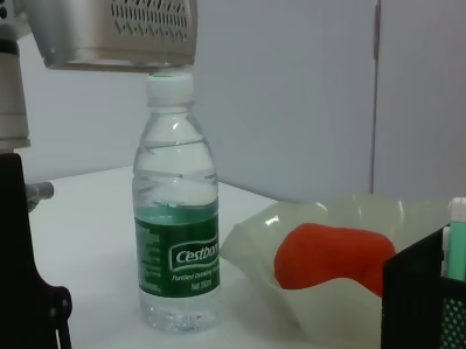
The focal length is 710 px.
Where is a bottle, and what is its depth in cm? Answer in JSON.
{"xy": [174, 186], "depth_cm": 46.7}
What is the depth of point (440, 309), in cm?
29.9
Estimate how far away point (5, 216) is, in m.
0.306
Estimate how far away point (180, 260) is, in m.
0.477
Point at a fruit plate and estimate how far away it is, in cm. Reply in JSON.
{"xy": [338, 314], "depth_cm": 43.6}
